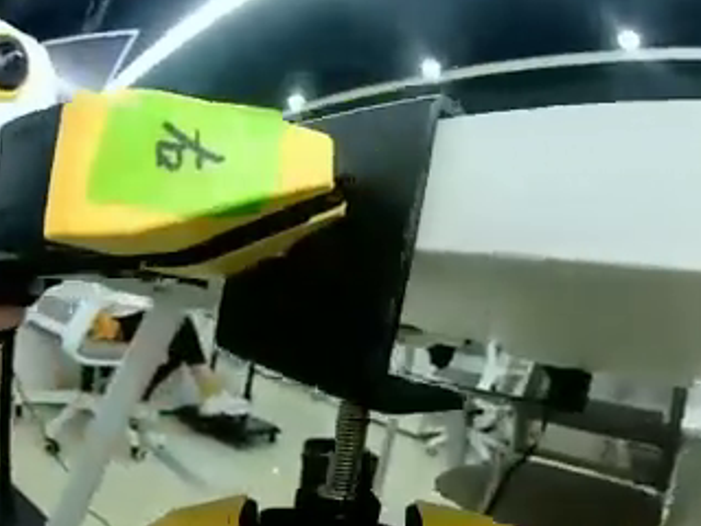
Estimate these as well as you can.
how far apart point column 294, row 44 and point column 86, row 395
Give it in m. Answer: Straight line: 3.323 metres.
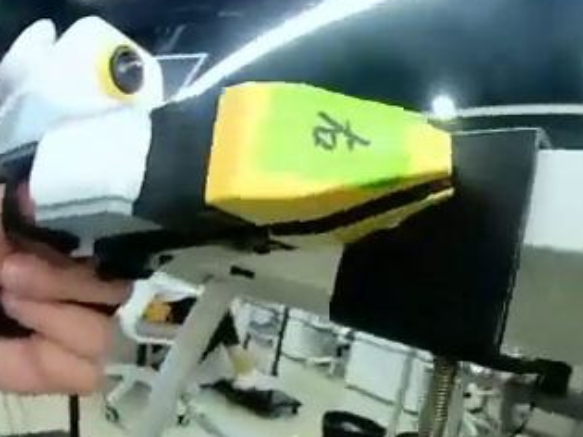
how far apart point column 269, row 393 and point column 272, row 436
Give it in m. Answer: Straight line: 0.455 metres.
